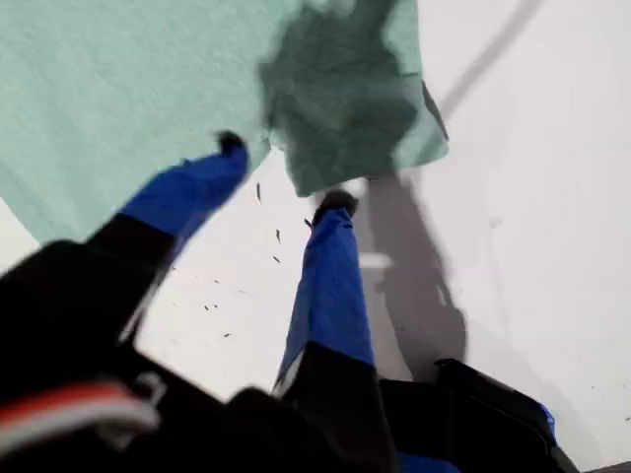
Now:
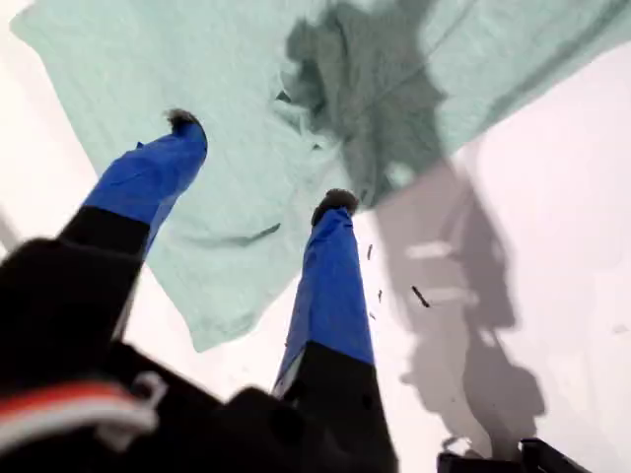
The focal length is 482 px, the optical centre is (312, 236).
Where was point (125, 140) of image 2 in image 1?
[1, 112]
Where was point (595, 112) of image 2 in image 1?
out of view
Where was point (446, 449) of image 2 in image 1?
hidden
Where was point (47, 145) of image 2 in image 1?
out of view
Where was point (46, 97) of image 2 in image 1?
out of view
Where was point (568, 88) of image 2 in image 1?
out of view
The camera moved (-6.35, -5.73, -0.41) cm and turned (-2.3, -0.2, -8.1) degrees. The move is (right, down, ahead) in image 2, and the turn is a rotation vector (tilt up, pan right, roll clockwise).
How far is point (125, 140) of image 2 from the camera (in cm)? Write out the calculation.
In image 1: (1, 112)
Lens distortion: small
Without the rotation = (1, 112) rotated by (2.3, 0.2, 8.1) degrees = (21, 48)
Disparity in x = 21 - 125 = -104 px
Pixels from centre = 21 - 312 = -291 px
Depth = (focal length · move right - pixels from centre · move ahead) / disparity = (482 · (-6.35) - (-291) · (-0.41)) / (-104) = (-3060.7 - 119.31) / (-104) = -3180.01 / (-104) = 30.6 cm
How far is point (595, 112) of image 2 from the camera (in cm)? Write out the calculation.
In image 1: out of view, so can't triangulate
Depth by eye ≈ 20.2 cm
